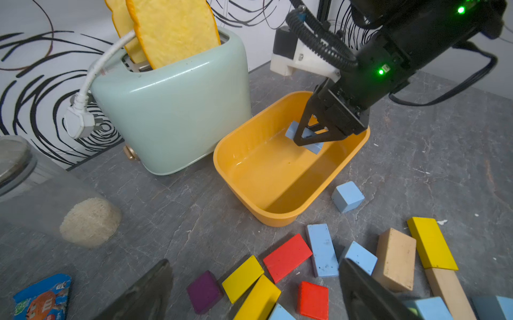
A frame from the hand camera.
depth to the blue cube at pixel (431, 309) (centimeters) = 18.5
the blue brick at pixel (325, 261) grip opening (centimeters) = 2.8
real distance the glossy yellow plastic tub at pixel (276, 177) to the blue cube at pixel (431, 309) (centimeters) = 22.8
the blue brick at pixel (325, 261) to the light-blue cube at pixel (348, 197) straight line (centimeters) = 9.1
